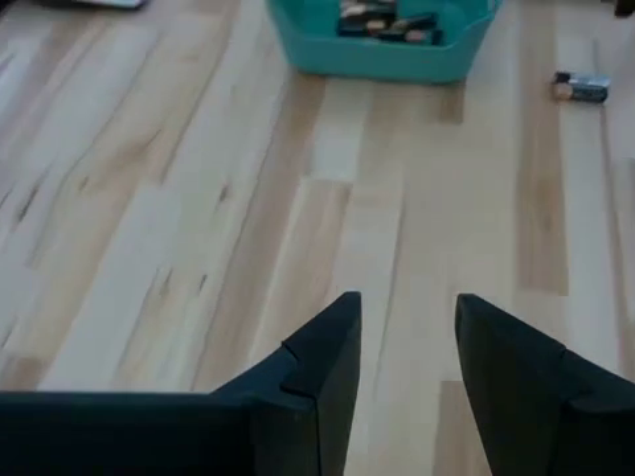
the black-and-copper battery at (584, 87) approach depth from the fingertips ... 33.6 cm.
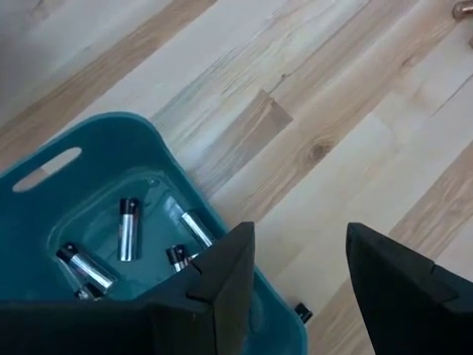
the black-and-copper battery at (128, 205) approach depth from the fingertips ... 14.9 cm.
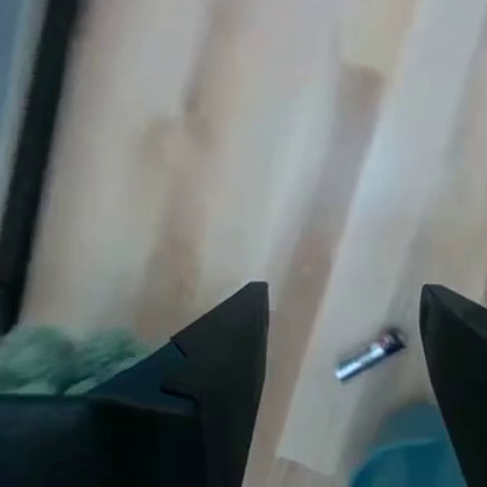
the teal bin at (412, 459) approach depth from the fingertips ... 14.3 cm.
